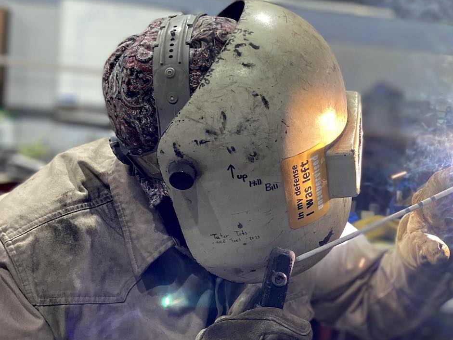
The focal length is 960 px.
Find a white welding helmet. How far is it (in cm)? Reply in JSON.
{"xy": [260, 144], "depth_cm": 95.7}
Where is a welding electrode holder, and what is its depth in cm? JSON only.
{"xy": [272, 300], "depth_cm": 100.0}
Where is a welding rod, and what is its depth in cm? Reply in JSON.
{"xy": [388, 218], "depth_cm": 104.9}
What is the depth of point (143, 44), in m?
0.986
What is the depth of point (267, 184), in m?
0.971
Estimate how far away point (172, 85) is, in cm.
96.5
